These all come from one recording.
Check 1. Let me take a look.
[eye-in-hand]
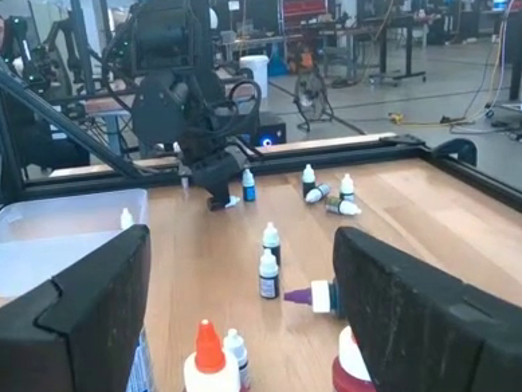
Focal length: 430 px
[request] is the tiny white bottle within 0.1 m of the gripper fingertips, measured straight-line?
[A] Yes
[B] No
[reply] [B]
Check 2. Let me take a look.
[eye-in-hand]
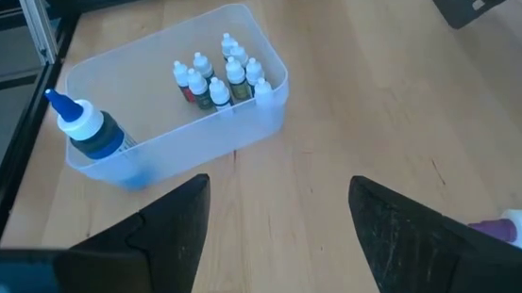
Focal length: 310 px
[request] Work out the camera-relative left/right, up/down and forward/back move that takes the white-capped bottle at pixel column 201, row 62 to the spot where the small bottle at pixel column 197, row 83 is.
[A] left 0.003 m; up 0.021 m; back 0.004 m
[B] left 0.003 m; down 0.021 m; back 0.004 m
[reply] [B]
